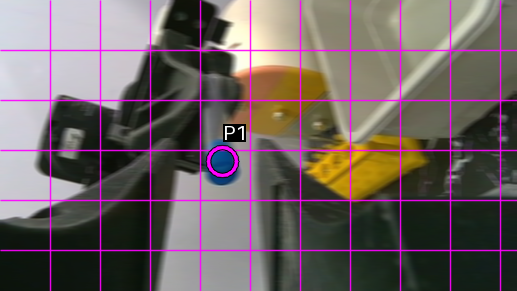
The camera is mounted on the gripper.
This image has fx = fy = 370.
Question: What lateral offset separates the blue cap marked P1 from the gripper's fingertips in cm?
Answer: 0.3 right

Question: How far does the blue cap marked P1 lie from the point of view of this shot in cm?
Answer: 14.2

